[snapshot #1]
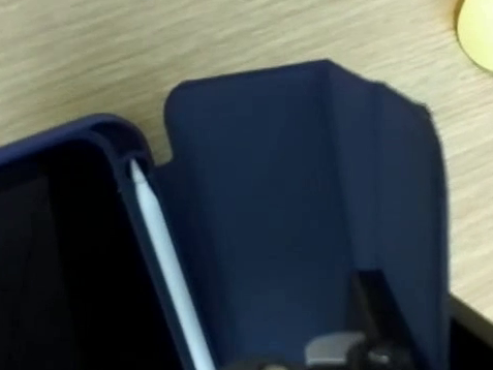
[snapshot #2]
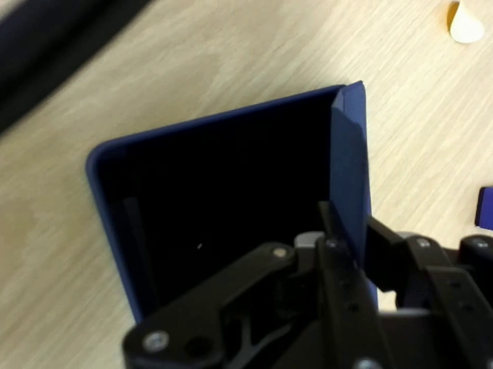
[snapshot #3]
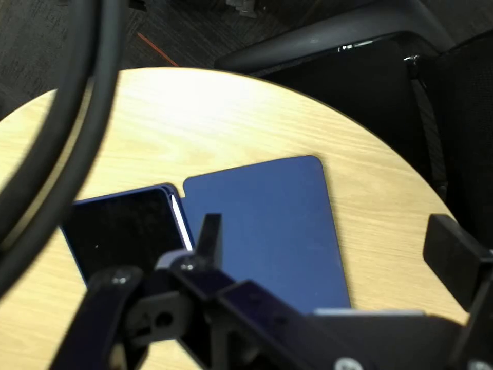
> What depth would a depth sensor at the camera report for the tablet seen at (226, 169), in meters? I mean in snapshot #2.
It's 0.238m away.
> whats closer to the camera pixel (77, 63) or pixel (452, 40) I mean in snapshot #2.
Looks like pixel (77, 63).
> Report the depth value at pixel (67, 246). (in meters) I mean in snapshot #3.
0.576m or so.
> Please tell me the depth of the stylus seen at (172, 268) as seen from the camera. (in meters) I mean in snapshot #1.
Its depth is about 0.286m.
